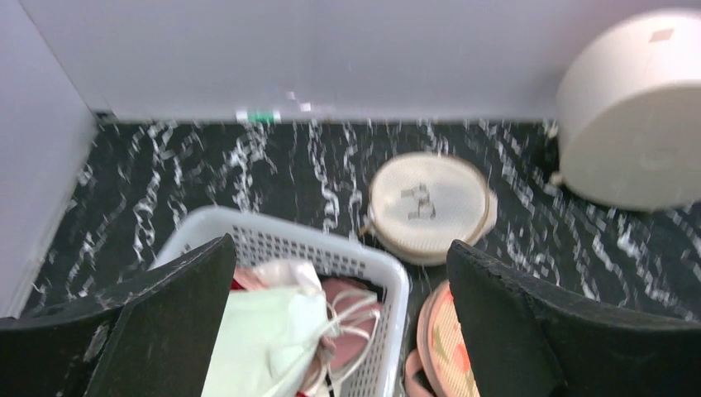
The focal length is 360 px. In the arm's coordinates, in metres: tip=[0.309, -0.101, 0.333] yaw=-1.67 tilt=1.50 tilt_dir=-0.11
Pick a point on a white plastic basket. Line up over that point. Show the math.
White plastic basket: pixel (273, 238)
Where the gripper would land: (318, 369)
Gap right in the image ≈ -0.060 m
Gap up in the image ≈ 0.137 m
Image right, in the arm's axes = (cos(yaw), sin(yaw)) = (cos(-1.67), sin(-1.67)) = (-0.099, -0.995)
Image up, in the arm's axes = (-sin(yaw), cos(yaw)) = (0.995, -0.099)
Move = gap right · image right + gap up · image up = -0.060 · (-0.099, -0.995) + 0.137 · (0.995, -0.099) = (0.142, 0.046) m
New position = tip + move = (0.309, -0.101) + (0.142, 0.046) = (0.451, -0.055) m
Distance to move = √(0.142² + 0.046²) = 0.149 m
Lined up already (within 0.02 m)? 0.149 ≥ 0.02, so no
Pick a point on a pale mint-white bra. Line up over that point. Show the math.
Pale mint-white bra: pixel (264, 331)
Where the gripper would land: (318, 369)
Gap right in the image ≈ -0.054 m
Gap up in the image ≈ 0.028 m
Image right, in the arm's axes = (cos(yaw), sin(yaw)) = (cos(-1.67), sin(-1.67)) = (-0.099, -0.995)
Image up, in the arm's axes = (-sin(yaw), cos(yaw)) = (0.995, -0.099)
Move = gap right · image right + gap up · image up = -0.054 · (-0.099, -0.995) + 0.028 · (0.995, -0.099) = (0.033, 0.051) m
New position = tip + move = (0.309, -0.101) + (0.033, 0.051) = (0.342, -0.050) m
Distance to move = √(0.033² + 0.051²) = 0.061 m
Lined up already (within 0.02 m)? 0.061 ≥ 0.02, so no
